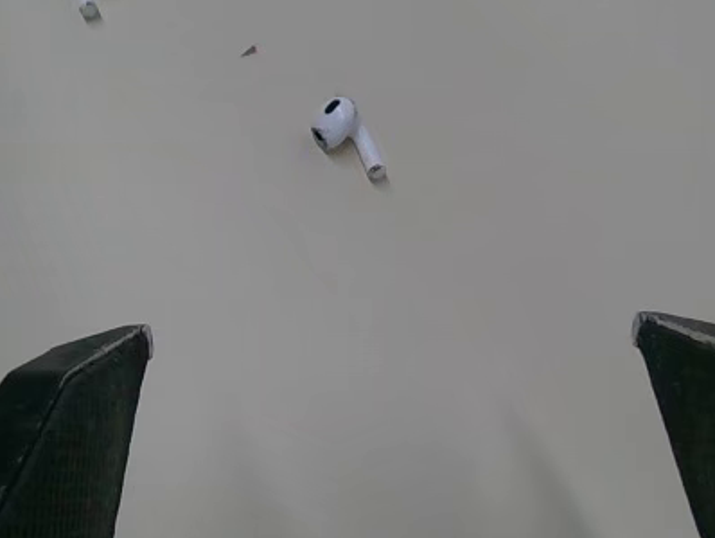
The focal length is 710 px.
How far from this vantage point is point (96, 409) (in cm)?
8.1

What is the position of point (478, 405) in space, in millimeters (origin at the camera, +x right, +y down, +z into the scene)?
(34, 38, 197)

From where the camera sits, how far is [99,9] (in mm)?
245

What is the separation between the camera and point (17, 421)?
0.068 meters

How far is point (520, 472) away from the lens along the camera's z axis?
0.187 metres

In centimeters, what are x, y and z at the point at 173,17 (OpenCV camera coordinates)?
(-6.6, -8.9, 24.8)

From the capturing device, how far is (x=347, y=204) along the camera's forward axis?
22.3cm

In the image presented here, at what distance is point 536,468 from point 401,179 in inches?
3.86

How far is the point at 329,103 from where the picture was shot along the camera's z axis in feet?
0.743

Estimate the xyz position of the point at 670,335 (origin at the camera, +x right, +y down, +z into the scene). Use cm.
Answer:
(4.2, 0.9, 9.5)

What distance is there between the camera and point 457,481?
185mm

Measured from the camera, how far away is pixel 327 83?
24.3 centimetres

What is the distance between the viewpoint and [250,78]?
0.788 ft

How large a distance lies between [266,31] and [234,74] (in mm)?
23
